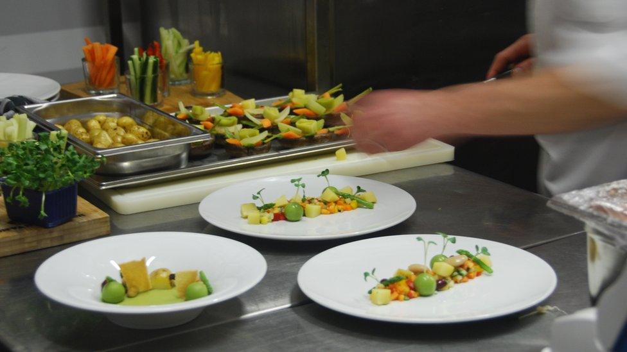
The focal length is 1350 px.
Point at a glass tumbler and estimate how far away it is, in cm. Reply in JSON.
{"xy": [101, 77], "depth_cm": 263.7}
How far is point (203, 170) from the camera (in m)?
2.016
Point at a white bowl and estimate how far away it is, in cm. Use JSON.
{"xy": [158, 251], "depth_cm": 170.2}
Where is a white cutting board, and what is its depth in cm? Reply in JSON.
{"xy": [288, 167], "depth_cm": 208.5}
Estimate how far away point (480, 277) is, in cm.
164.9
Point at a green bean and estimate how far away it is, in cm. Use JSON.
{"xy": [353, 198], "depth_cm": 189.3}
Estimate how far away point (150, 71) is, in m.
2.532
